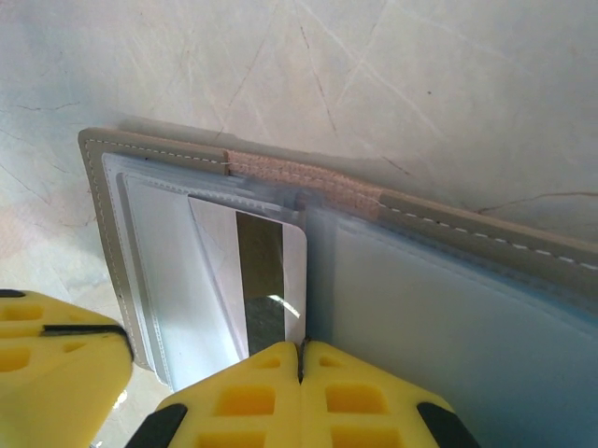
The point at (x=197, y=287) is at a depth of 4.5 inches.
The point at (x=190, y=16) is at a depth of 3.5 inches.
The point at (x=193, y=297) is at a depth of 4.7 inches.
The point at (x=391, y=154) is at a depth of 3.0 inches.
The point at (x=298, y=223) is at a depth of 3.4 inches.
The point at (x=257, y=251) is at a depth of 3.7 inches.
